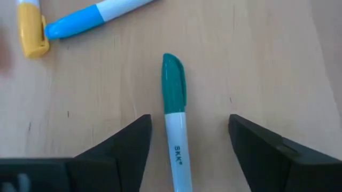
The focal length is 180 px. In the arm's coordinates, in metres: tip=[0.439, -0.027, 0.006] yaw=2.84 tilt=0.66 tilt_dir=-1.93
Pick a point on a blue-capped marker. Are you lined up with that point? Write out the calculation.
Blue-capped marker: pixel (91, 19)
Spot straight below the gripper: (187, 125)
Gap right in the picture ≈ -0.062 m
Gap up in the picture ≈ 0.065 m
Picture right, in the arm's axes = (cos(yaw), sin(yaw)) = (cos(2.84), sin(2.84)) = (-0.955, 0.297)
Picture up, in the arm's axes = (-sin(yaw), cos(yaw)) = (-0.297, -0.955)
Move = gap right × picture right + gap up × picture up = -0.062 × (-0.955, 0.297) + 0.065 × (-0.297, -0.955) = (0.040, -0.080) m
Target = tip + move = (0.439, -0.027) + (0.040, -0.080) = (0.479, -0.107) m
Length of the move = √(0.040² + (-0.080)²) = 0.089 m
Lined up (within 0.02 m)? 0.089 ≥ 0.02, so no
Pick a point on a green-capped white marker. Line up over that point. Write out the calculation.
Green-capped white marker: pixel (175, 106)
Spot straight below the gripper: (187, 125)
Gap right in the picture ≈ -0.008 m
Gap up in the picture ≈ 0.008 m
Picture right, in the arm's axes = (cos(yaw), sin(yaw)) = (cos(2.84), sin(2.84)) = (-0.955, 0.297)
Picture up, in the arm's axes = (-sin(yaw), cos(yaw)) = (-0.297, -0.955)
Move = gap right × picture right + gap up × picture up = -0.008 × (-0.955, 0.297) + 0.008 × (-0.297, -0.955) = (0.005, -0.010) m
Target = tip + move = (0.439, -0.027) + (0.005, -0.010) = (0.444, -0.037) m
Length of the move = √(0.005² + (-0.010)²) = 0.011 m
Already lined up (within 0.02 m)? 0.011 < 0.02, so yes
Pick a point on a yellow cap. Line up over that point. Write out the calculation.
Yellow cap: pixel (29, 29)
Spot straight below the gripper: (187, 125)
Gap right in the picture ≈ -0.099 m
Gap up in the picture ≈ 0.057 m
Picture right, in the arm's axes = (cos(yaw), sin(yaw)) = (cos(2.84), sin(2.84)) = (-0.955, 0.297)
Picture up, in the arm's axes = (-sin(yaw), cos(yaw)) = (-0.297, -0.955)
Move = gap right × picture right + gap up × picture up = -0.099 × (-0.955, 0.297) + 0.057 × (-0.297, -0.955) = (0.078, -0.084) m
Target = tip + move = (0.439, -0.027) + (0.078, -0.084) = (0.517, -0.111) m
Length of the move = √(0.078² + (-0.084)²) = 0.115 m
Already lined up (within 0.02 m)? 0.115 ≥ 0.02, so no
